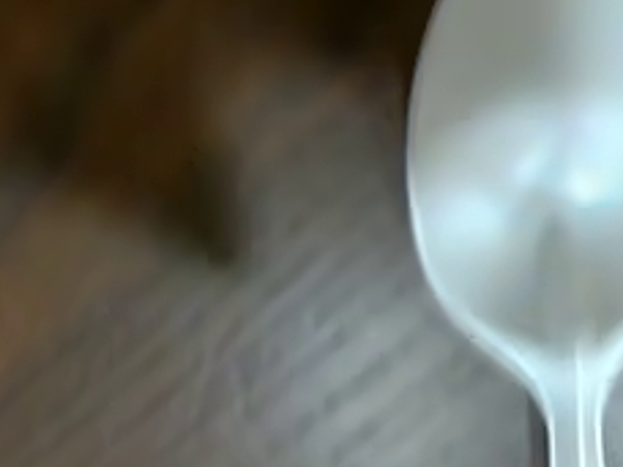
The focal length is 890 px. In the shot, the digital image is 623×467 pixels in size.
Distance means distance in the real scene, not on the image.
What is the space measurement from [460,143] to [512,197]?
0.010m

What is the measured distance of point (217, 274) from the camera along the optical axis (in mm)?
121

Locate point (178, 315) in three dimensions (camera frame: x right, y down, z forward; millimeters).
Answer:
(-17, 11, 124)

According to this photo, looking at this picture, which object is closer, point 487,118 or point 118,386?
point 487,118

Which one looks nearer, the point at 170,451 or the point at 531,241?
the point at 531,241

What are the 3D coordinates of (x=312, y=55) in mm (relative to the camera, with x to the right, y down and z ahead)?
(1, -21, 108)

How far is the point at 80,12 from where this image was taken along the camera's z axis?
108 mm

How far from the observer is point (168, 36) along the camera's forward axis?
0.109 m

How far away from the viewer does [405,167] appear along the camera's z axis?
4.45 inches

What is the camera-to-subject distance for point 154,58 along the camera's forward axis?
0.360ft

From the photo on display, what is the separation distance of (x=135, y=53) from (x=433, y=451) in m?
0.070

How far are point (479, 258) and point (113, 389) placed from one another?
0.180ft

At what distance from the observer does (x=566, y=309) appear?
118 millimetres

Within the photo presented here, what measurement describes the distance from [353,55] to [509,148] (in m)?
0.022

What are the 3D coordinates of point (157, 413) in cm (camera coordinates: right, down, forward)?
(-2.1, 2.6, 13.2)

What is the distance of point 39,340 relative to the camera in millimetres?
127

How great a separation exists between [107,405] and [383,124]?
0.057m

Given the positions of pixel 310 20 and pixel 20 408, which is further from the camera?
pixel 20 408

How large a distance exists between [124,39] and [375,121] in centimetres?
3.1

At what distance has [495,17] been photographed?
10.3 cm

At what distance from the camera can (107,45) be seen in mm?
110
